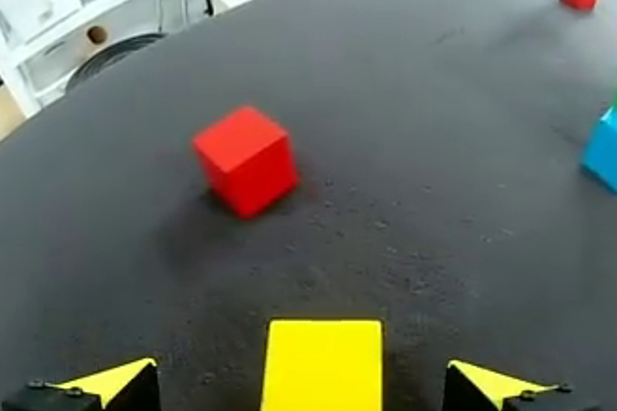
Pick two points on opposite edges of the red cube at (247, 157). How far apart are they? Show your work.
Actual size: about 4.2 cm
Endpoints: (222, 120), (275, 200)
Size in the image = sqrt((275 - 222)^2 + (200 - 120)^2) = 96 px
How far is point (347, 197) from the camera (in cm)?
17.1
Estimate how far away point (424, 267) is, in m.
0.15
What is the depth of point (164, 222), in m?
0.18
